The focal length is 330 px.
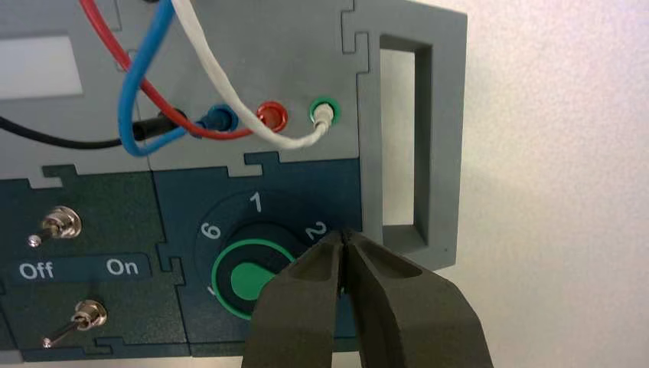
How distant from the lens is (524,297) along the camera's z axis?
26.9 cm

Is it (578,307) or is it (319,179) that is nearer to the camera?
(319,179)

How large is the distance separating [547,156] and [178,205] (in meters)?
0.25

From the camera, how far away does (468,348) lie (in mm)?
70

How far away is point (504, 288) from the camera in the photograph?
0.875 feet

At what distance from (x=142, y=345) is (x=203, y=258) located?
69 millimetres

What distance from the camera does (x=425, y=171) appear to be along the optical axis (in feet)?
0.52

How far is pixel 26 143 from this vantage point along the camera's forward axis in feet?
0.50

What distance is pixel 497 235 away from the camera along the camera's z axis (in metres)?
0.25

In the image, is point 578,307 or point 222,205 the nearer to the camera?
point 222,205

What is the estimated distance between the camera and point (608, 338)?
277mm

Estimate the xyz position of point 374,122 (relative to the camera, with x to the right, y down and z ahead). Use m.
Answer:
(0.023, -0.027, 0.147)

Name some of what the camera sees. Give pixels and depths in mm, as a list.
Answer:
- knob (247,278): 145 mm

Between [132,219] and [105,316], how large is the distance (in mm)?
61

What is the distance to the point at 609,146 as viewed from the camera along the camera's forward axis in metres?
0.23

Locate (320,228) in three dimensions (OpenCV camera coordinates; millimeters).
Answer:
(-1, 23, 161)

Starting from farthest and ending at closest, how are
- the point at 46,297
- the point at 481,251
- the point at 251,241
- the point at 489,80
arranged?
the point at 481,251 > the point at 489,80 > the point at 46,297 > the point at 251,241

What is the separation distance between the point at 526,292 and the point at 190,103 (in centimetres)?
28.8
